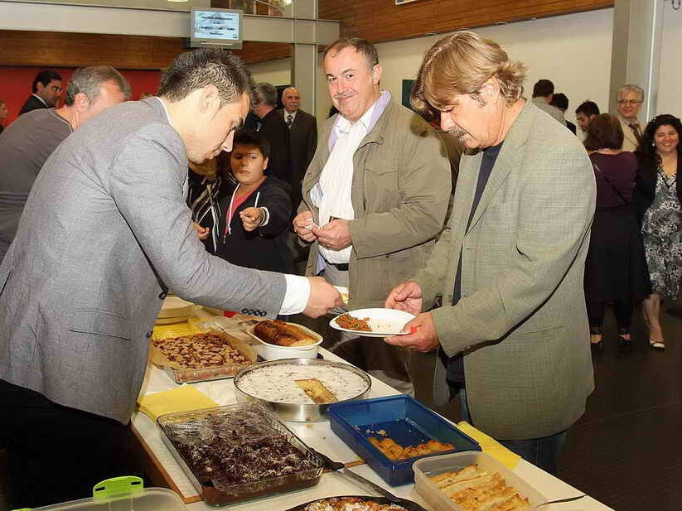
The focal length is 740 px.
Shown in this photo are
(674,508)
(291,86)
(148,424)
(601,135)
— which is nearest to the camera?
(148,424)

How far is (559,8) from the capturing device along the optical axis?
7190 millimetres

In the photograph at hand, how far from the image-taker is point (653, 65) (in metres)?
6.58

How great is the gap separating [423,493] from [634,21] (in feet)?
19.7

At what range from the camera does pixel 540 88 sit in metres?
6.72

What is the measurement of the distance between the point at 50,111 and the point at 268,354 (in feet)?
5.48

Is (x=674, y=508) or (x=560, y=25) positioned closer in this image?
(x=674, y=508)

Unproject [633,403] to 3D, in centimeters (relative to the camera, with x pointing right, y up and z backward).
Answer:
(161, -82, -403)

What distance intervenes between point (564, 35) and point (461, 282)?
245 inches

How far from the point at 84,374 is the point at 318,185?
162cm

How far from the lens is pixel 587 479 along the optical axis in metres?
3.17

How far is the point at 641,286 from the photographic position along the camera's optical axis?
15.9 feet

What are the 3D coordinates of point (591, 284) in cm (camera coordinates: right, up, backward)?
(164, -19, -480)

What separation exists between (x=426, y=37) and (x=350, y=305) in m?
7.18

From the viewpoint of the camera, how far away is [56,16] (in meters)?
8.57

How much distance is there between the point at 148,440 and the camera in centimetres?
174

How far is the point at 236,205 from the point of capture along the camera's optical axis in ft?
11.0

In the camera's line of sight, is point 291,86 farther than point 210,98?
Yes

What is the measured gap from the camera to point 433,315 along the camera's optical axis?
186 cm

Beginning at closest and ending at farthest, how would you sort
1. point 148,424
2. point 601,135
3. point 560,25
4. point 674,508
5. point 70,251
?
point 70,251 → point 148,424 → point 674,508 → point 601,135 → point 560,25

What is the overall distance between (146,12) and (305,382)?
8.00 meters

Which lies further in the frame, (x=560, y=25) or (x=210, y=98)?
(x=560, y=25)

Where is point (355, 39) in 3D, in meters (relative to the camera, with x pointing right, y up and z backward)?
(0.06, 0.85, -2.91)
